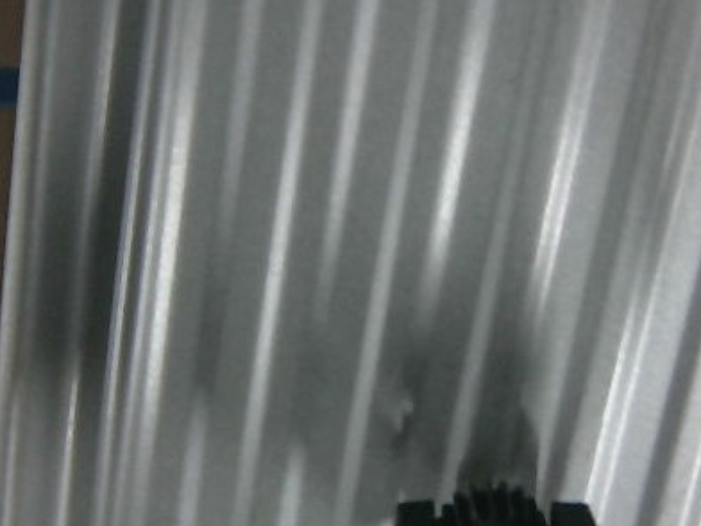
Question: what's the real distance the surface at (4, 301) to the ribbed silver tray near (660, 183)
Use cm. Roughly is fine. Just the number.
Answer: 13

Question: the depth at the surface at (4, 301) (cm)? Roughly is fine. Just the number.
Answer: 17

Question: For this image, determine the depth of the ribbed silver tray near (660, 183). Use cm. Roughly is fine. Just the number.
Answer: 15

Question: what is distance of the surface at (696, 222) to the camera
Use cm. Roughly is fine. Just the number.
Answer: 15

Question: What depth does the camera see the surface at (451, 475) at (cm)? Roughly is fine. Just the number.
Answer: 17

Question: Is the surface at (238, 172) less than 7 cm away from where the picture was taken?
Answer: no

